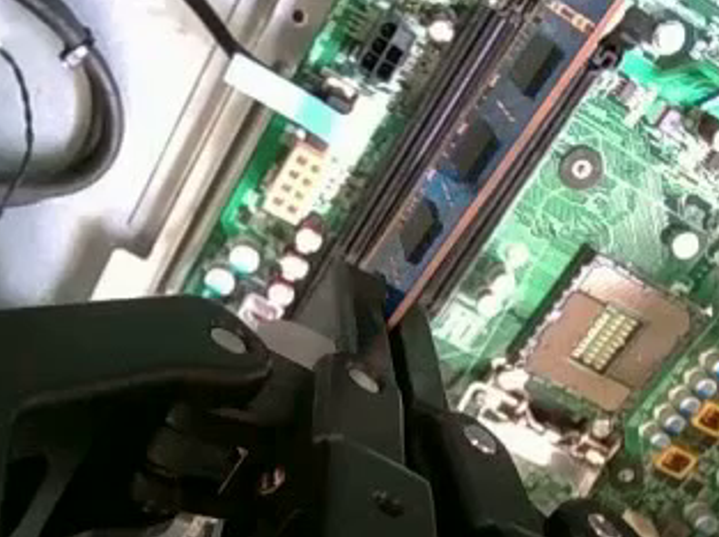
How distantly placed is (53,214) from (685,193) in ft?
0.594

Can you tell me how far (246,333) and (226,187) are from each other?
0.149 m

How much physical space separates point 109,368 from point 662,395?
229mm

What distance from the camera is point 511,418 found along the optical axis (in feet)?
0.914

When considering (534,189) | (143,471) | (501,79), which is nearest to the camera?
(143,471)

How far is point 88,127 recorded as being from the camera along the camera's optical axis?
0.258 meters

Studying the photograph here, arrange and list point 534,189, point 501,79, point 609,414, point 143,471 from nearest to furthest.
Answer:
1. point 143,471
2. point 501,79
3. point 534,189
4. point 609,414

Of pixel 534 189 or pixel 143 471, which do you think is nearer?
pixel 143 471

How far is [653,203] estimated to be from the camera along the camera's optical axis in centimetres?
26.0

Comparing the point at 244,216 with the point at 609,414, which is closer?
the point at 244,216

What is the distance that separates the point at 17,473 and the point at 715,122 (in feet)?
0.703

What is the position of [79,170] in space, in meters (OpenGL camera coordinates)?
(-0.079, 0.027, -0.255)

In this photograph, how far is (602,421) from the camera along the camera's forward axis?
285 mm

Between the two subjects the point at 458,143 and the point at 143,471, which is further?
the point at 458,143

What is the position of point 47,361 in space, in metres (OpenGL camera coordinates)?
(-0.030, -0.009, -0.087)

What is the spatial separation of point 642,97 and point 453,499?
17.0cm

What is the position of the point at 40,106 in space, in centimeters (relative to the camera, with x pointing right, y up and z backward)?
(-8.9, 4.5, -25.4)

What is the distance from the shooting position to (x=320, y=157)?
0.785 feet

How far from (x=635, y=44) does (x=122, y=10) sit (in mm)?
133

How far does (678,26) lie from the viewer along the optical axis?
0.241 metres

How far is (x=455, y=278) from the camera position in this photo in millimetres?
258

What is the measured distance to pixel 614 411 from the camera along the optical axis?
0.283m

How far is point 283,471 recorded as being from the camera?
0.105 m
